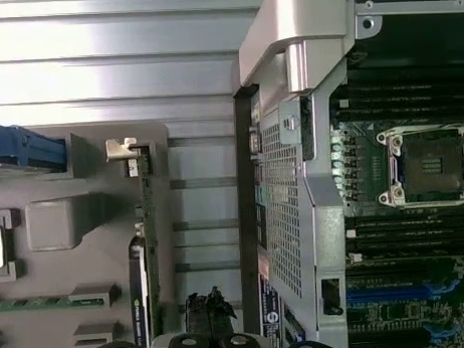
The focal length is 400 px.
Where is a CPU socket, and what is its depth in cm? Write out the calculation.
Pixel: (430, 158)
Edges: (428, 125), (430, 206)
Apparent span = √((430 - 428)² + (206 - 125)²) = 81 px
True span ≈ 7.5 cm
Distance = focal length × true span / apparent span = 400 × 7.5 / 81 = 37.0 cm
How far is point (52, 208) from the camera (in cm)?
22.8
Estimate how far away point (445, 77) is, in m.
0.358
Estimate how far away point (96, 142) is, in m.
0.367
